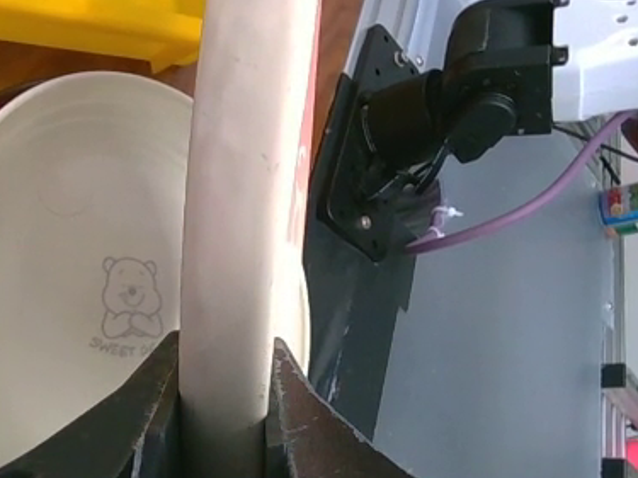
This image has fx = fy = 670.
the spot at pixel (181, 80) distance to camera: 38 cm
the spot at pixel (162, 41) distance to camera: 30 cm
the spot at pixel (181, 80) → the spot at pixel (514, 410) length: 43 cm
the spot at pixel (592, 259)/the spot at pixel (586, 431) closer to camera: the spot at pixel (586, 431)
farther object (the spot at pixel (443, 468) | the spot at pixel (284, 159)): the spot at pixel (443, 468)
3D distance between the spot at pixel (586, 431) and the spot at pixel (162, 41): 64 cm
lens-to-spot at pixel (514, 410) distance: 62 cm
